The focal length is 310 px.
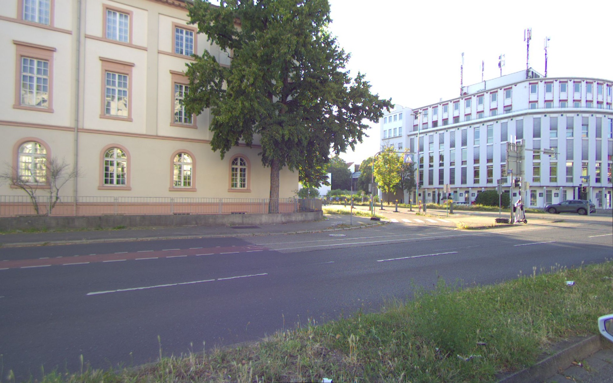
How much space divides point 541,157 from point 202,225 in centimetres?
5817

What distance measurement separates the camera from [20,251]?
8.75 meters

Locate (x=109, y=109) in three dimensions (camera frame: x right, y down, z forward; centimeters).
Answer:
(-1119, -454, 1769)

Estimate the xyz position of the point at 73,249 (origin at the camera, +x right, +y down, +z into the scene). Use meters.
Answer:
(-6.87, 1.55, 9.19)

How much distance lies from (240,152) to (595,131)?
61.2 meters

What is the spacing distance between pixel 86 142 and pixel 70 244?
29.8ft

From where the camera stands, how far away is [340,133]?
59.3 feet

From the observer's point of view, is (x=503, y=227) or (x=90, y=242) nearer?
(x=90, y=242)

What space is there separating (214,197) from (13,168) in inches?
385

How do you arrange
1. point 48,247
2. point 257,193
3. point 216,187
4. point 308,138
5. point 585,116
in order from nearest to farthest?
1. point 48,247
2. point 308,138
3. point 216,187
4. point 257,193
5. point 585,116

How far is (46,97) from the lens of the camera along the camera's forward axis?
16105 mm

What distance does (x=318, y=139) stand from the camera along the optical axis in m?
17.8

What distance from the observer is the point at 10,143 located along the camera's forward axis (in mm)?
15360

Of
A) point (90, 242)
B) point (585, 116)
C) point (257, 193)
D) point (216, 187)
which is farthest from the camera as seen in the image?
point (585, 116)

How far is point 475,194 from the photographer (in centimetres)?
5646

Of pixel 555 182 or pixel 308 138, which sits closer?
pixel 308 138

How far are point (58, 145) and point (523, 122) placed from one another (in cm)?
6254

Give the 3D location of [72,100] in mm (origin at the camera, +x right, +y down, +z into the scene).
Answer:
(-12466, -4740, 16557)

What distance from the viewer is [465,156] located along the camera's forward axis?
61427 millimetres

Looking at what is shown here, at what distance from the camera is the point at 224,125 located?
51.4ft

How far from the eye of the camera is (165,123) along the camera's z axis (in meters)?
18.8

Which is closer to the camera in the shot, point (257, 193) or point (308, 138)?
point (308, 138)

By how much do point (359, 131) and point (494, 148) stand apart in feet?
162
